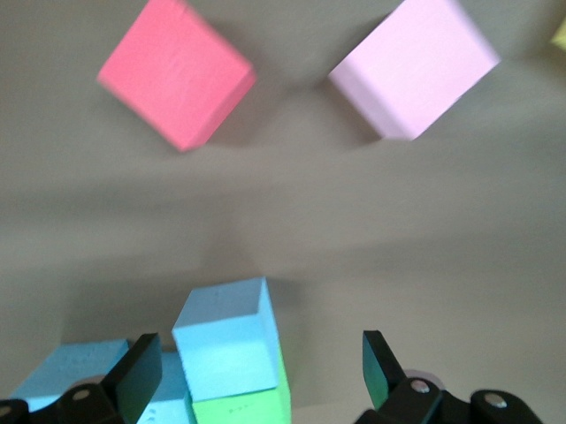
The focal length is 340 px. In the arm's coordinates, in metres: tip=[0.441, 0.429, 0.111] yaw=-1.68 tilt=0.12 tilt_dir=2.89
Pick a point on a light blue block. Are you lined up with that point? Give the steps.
Light blue block: at (225, 330)
Going straight down, the gripper lands at: (272, 255)
Gap right in the picture ~ -0.029 m
Gap up in the picture ~ -0.031 m
Picture right, in the arm's axes = (cos(yaw), sin(yaw)) = (cos(-1.68), sin(-1.68)) = (-0.109, -0.994)
Picture up, in the arm's axes = (-sin(yaw), cos(yaw)) = (0.994, -0.109)
Move = gap right * picture right + gap up * picture up = -0.029 * (-0.109, -0.994) + (-0.031) * (0.994, -0.109) = (-0.028, 0.032) m
Target = tip + move = (0.441, 0.429) + (-0.028, 0.032) = (0.413, 0.461) m
Length of the move = sqrt((-0.028)**2 + 0.032**2) = 0.043 m
Lined up (within 0.02 m)? 0.043 >= 0.02, so no
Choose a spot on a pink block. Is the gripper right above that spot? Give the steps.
Pink block: at (172, 70)
Going straight down, the gripper lands at: (272, 255)
Gap right in the picture ~ -0.049 m
Gap up in the picture ~ 0.129 m
Picture right, in the arm's axes = (cos(yaw), sin(yaw)) = (cos(-1.68), sin(-1.68)) = (-0.109, -0.994)
Picture up, in the arm's axes = (-sin(yaw), cos(yaw)) = (0.994, -0.109)
Move = gap right * picture right + gap up * picture up = -0.049 * (-0.109, -0.994) + 0.129 * (0.994, -0.109) = (0.134, 0.035) m
Target = tip + move = (0.441, 0.429) + (0.134, 0.035) = (0.575, 0.464) m
Length of the move = sqrt(0.134**2 + 0.035**2) = 0.138 m
Lined up (within 0.02 m)? 0.138 >= 0.02, so no
